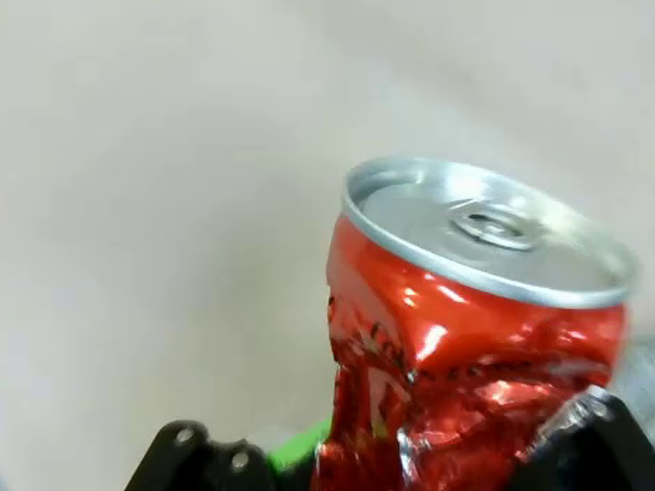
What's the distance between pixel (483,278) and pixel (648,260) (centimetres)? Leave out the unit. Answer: 21.0
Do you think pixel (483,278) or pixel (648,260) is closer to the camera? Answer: pixel (483,278)
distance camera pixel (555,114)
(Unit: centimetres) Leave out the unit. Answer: 23.0
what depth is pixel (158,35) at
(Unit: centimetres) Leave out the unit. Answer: 21.8
